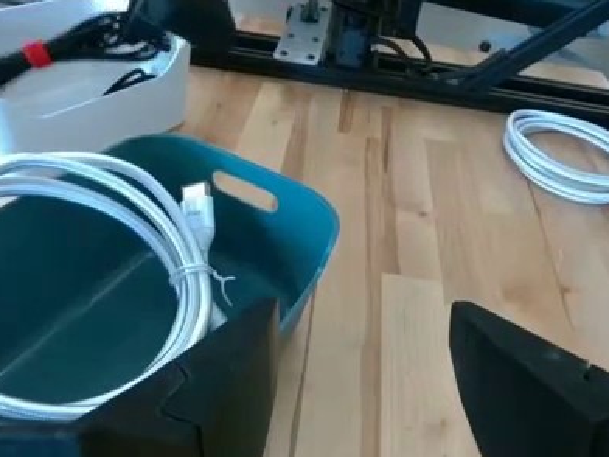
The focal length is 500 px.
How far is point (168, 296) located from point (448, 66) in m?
0.433

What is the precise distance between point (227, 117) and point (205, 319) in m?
0.283

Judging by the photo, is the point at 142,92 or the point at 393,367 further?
the point at 142,92

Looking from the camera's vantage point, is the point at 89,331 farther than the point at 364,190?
No

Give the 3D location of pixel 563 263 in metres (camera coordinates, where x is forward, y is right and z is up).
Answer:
(0.381, 0.200, -0.027)

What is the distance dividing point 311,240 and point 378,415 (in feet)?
0.340

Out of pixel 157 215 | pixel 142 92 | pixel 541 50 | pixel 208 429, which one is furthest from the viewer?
pixel 541 50

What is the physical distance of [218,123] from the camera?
0.481 m

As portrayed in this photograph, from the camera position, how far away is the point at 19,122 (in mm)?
344

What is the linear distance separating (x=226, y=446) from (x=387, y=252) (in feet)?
1.018

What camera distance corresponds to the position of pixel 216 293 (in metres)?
0.323

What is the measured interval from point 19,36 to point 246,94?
0.208m

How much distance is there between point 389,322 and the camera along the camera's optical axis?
0.321 metres

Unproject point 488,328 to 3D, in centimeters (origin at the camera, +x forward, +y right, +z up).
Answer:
(8.9, 3.3, -1.8)

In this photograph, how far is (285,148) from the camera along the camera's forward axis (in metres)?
0.461

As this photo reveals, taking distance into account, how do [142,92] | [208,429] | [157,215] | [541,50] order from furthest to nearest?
1. [541,50]
2. [142,92]
3. [157,215]
4. [208,429]

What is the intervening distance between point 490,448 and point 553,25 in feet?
1.788

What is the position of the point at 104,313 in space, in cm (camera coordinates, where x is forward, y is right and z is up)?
(30.0, -11.8, -5.0)

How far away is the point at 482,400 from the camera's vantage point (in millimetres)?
88

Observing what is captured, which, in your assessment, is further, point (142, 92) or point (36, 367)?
point (142, 92)

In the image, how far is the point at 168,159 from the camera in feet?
1.023

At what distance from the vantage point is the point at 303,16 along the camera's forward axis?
589 millimetres

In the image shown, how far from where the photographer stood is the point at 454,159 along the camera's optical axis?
18.74 inches
